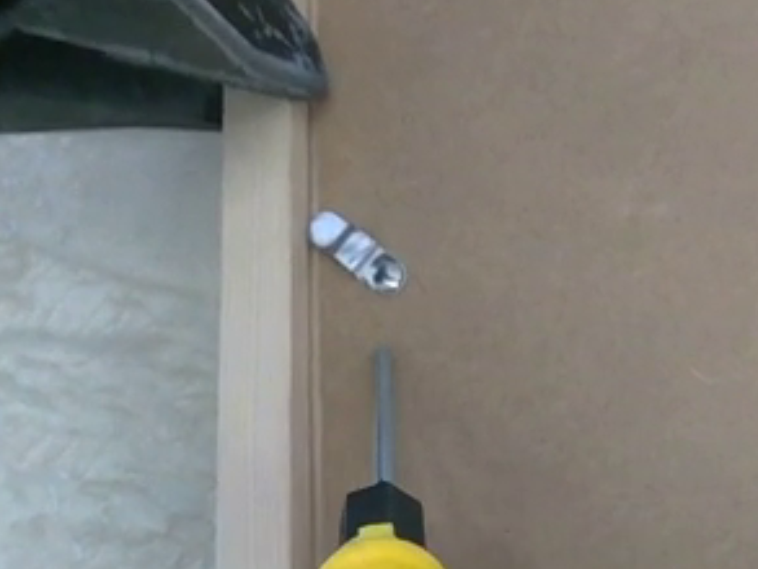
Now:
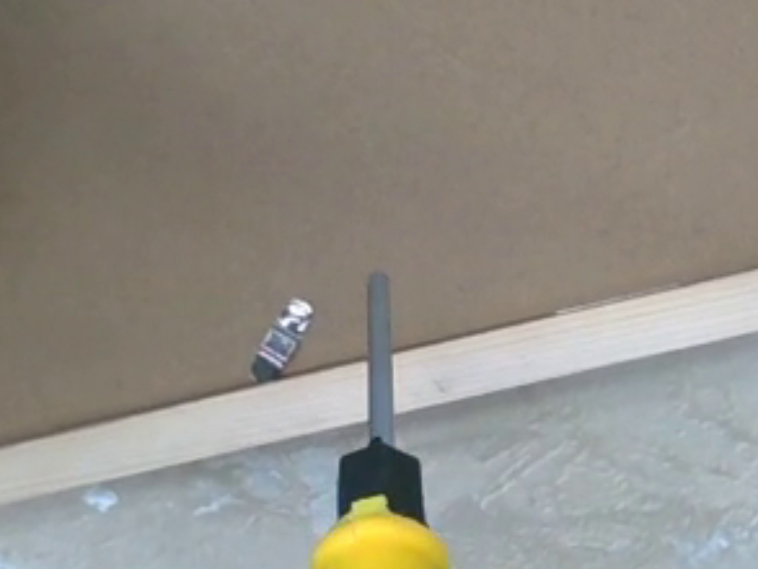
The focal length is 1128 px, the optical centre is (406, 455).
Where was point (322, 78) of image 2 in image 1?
out of view
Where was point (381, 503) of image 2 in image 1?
moved
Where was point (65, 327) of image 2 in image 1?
out of view
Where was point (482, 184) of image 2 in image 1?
out of view
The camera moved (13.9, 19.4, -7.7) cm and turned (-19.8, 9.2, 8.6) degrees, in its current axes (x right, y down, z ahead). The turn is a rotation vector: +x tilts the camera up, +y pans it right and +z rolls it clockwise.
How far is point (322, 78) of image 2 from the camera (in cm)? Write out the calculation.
In image 1: out of view, so can't triangulate
Depth by eye ~ 27.9 cm
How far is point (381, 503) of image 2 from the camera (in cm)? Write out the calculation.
In image 1: it moved, so can't triangulate
Depth by eye ~ 14.7 cm
